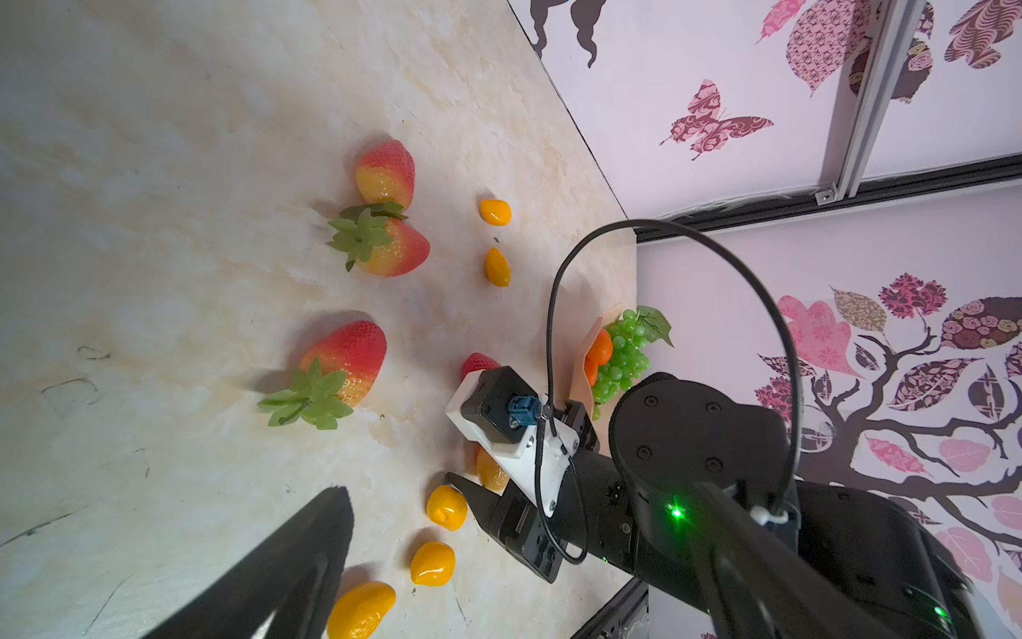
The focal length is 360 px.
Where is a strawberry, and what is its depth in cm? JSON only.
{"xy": [338, 367], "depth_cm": 19.2}
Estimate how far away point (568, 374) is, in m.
0.507
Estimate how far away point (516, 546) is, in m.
0.215
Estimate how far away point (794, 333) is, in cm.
75.6
